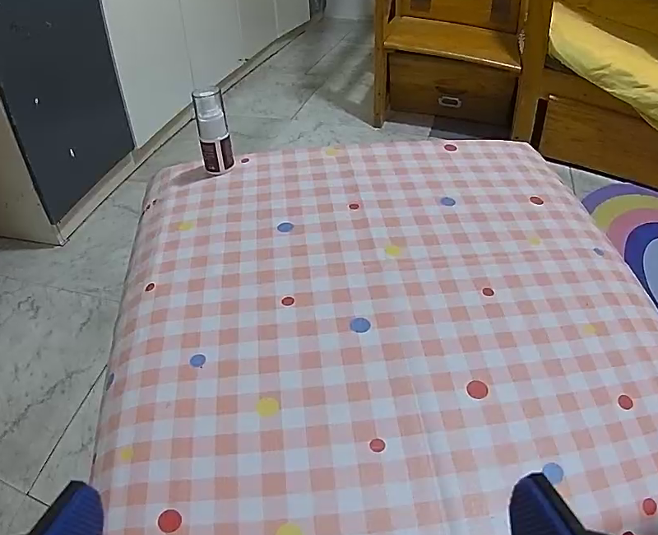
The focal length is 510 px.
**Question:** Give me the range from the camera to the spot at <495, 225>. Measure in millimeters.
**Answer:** 470 mm.

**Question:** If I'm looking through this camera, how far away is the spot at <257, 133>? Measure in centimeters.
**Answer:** 158.3 cm.

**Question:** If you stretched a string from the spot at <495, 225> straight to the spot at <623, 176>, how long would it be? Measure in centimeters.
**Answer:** 120.3 cm.

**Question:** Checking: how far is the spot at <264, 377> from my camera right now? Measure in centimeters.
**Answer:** 34.3 cm.

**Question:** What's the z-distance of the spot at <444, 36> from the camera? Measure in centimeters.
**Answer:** 148.7 cm.

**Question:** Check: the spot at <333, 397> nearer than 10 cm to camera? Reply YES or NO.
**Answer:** NO.

